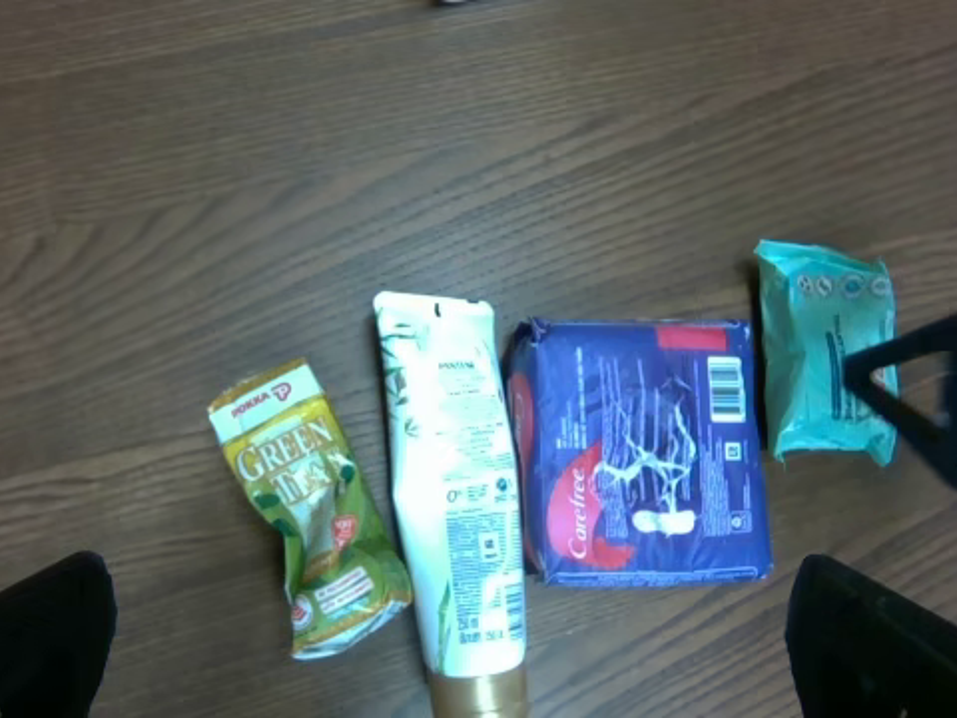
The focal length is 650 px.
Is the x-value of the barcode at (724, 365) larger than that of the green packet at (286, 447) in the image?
Yes
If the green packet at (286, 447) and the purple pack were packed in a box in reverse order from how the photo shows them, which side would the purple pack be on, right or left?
Left
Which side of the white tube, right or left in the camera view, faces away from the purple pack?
Left
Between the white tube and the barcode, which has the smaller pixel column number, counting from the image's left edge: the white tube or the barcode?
The white tube
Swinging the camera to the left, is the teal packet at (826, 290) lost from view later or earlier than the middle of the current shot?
Earlier
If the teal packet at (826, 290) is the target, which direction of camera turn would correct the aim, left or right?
Right
